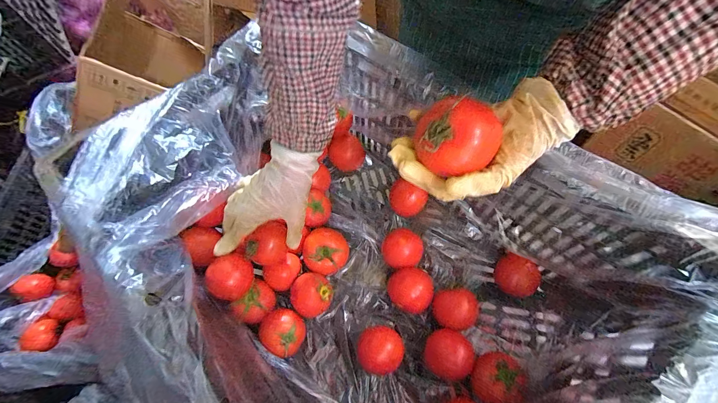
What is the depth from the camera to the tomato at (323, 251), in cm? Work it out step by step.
Edge pixels: (325, 227), (325, 275)
Actual size parallel to the image plane ≈ 7.7 cm
Size in the image = 275 − 227 = 48 px
Focal length ≈ 300 px
Distance = focal length × actual size / size in the image = 300 × 7.7 / 48 = 48.1 cm
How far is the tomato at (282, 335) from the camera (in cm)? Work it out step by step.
Edge pixels: (296, 313), (268, 351)
Actual size parallel to the image plane ≈ 6.8 cm
Size in the image = √((296 − 268)² + (351 − 313)²) = 47 px
Distance = focal length × actual size / size in the image = 300 × 6.8 / 47 = 43.4 cm
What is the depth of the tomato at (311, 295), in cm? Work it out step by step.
Edge pixels: (309, 271), (309, 319)
Actual size parallel to the image plane ≈ 7.2 cm
Size in the image = 319 − 271 = 48 px
Distance = focal length × actual size / size in the image = 300 × 7.2 / 48 = 45.0 cm
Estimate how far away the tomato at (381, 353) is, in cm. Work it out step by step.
Edge pixels: (380, 325), (380, 375)
Actual size parallel to the image plane ≈ 7.1 cm
Size in the image = 375 − 325 = 50 px
Distance = focal length × actual size / size in the image = 300 × 7.1 / 50 = 42.6 cm
